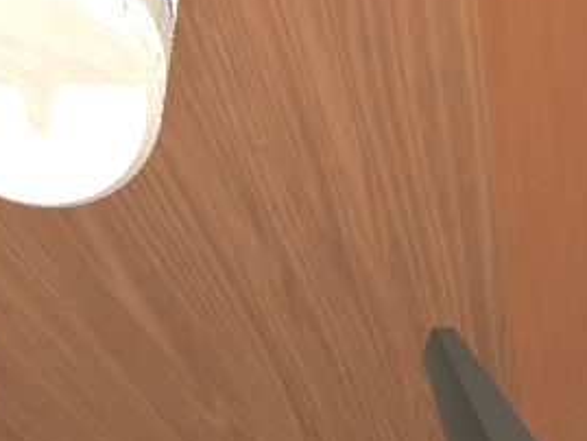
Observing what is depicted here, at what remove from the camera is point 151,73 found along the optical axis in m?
0.161

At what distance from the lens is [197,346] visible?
0.380 meters

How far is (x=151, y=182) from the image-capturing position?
304 millimetres

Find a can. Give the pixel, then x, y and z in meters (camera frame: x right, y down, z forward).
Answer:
(42, 49), at (-0.066, -0.044, 0.151)

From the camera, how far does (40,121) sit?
0.162m

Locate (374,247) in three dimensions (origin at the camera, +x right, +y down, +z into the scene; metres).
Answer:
(0.043, 0.017, 0.346)

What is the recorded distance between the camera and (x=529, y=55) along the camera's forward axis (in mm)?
1054

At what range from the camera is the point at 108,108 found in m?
0.162

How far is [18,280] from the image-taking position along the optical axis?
331 millimetres

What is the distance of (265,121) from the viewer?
292 mm
